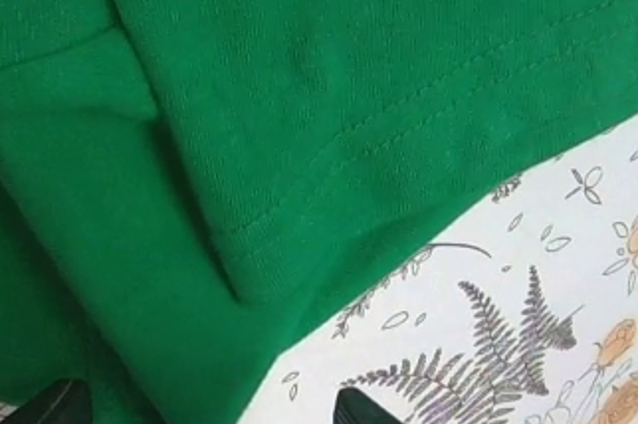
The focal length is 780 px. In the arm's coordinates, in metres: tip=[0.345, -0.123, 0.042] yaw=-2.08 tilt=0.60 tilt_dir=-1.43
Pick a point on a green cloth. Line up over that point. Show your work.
Green cloth: at (191, 72)
Going straight down, the gripper lands at: (187, 380)
Error right in the image: about 0.002 m
Error up in the image: about 0.061 m
Image right, in the arm's axes = (cos(yaw), sin(yaw)) = (cos(-2.08), sin(-2.08)) = (-0.487, -0.873)
Image up, in the arm's axes = (-sin(yaw), cos(yaw)) = (0.873, -0.487)
Move = error right * image right + error up * image up = 0.002 * (-0.487, -0.873) + 0.061 * (0.873, -0.487) = (0.052, -0.031) m
Goal = tip + move = (0.345, -0.123) + (0.052, -0.031) = (0.397, -0.154) m
Length of the move = sqrt(0.052^2 + (-0.031)^2) = 0.061 m
Lined up to begin with (within 0.02 m)? 0.061 >= 0.02, so no
